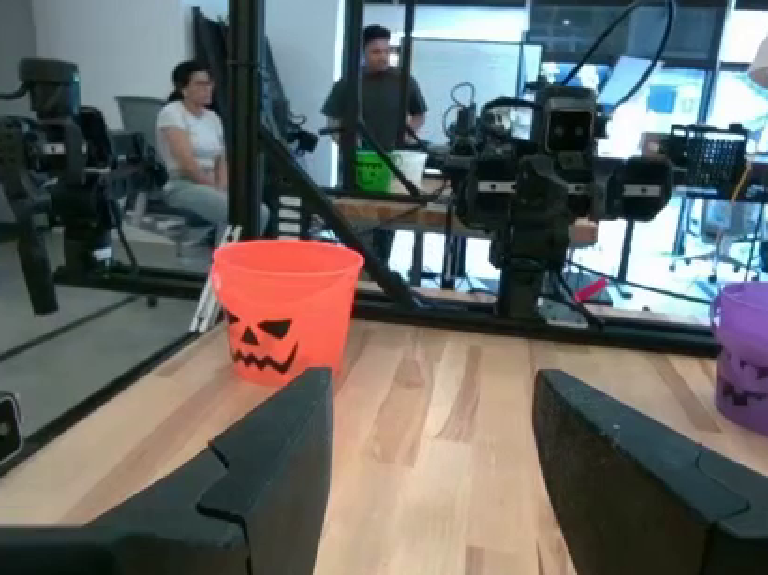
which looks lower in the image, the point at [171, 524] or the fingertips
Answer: the point at [171, 524]
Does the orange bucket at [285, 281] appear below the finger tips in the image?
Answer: no
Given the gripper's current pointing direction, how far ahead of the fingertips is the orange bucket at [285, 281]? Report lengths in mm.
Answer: roughly 416 millimeters
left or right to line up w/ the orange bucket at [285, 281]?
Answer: left
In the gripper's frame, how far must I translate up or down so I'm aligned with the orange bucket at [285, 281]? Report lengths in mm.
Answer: down by 118 millimeters
